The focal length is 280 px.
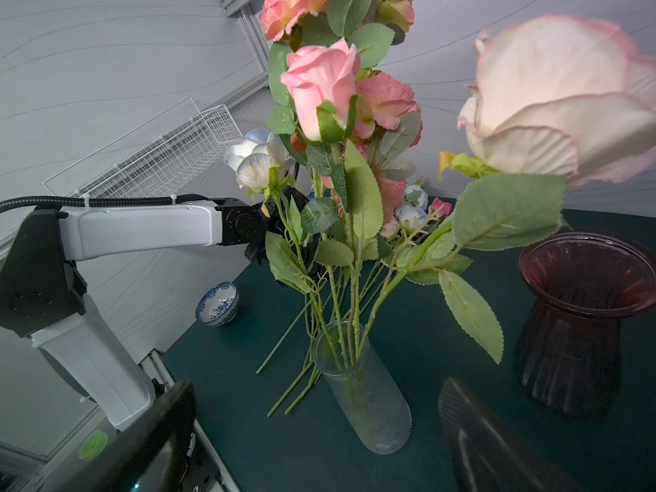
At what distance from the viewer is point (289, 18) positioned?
0.207 m

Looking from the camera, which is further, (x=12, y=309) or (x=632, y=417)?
(x=632, y=417)

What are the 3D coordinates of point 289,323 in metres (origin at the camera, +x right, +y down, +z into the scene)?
(-0.091, 0.167, 0.638)

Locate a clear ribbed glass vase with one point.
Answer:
[364, 400]

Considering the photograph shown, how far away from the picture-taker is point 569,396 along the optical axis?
344 mm

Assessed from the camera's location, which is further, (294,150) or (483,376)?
(483,376)

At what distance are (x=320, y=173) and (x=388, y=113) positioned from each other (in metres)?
0.066

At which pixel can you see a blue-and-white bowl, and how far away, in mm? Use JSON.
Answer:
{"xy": [217, 304], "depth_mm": 738}

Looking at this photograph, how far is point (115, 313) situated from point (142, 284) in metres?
0.085

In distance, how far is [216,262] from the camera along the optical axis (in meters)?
0.830

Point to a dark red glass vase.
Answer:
(584,323)

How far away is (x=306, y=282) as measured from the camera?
30.6cm

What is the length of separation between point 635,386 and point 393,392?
30.0 cm

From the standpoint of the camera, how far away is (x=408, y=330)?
1.732 feet

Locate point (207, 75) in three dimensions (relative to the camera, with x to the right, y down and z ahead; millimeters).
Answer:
(-332, -437, 730)

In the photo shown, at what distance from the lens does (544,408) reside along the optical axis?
1.259 ft

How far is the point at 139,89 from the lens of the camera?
628mm

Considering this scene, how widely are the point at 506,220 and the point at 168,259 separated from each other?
80.0cm

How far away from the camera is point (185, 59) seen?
68.6cm

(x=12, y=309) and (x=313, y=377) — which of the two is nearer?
(x=12, y=309)
